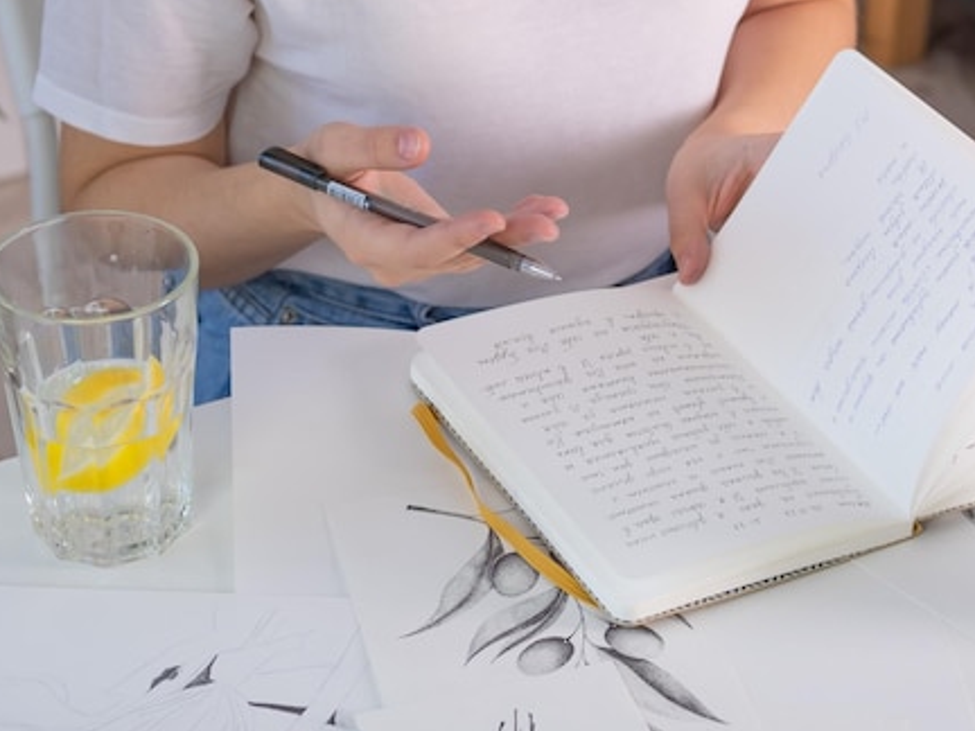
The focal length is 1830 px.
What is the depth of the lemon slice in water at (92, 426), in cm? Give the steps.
Endpoints: (30, 453), (179, 409)
Real span ≈ 6.6 cm
Span in pixels = √((179 − 30)² + (453 − 409)²) = 155 px
Depth = focal length × real span / span in pixels = 1830 × 6.6 / 155 = 77.9 cm
